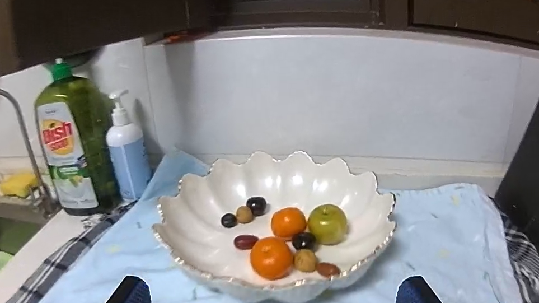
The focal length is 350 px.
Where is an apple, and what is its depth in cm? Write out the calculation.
Location: (326, 223)
Edges: (327, 204), (327, 245)
Apparent size = 245 - 204 = 41 px
Actual size ≈ 4.9 cm
Distance = focal length · actual size / apparent size = 350 · 4.9 / 41 = 41.8 cm
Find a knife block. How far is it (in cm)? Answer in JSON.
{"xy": [534, 190], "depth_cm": 36.4}
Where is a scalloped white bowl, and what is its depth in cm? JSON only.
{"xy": [201, 246], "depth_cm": 42.1}
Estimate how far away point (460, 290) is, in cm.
33.4
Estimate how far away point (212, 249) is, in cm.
42.0
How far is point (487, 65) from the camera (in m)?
0.424
